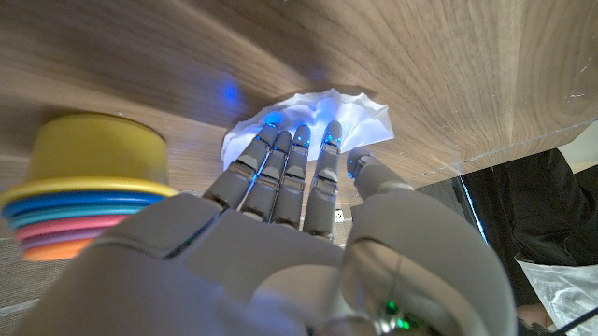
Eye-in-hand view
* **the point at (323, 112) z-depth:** 13.0 centimetres
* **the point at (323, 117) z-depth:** 13.4 centimetres
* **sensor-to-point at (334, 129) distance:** 13.2 centimetres
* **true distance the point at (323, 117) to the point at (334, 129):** 1.0 centimetres
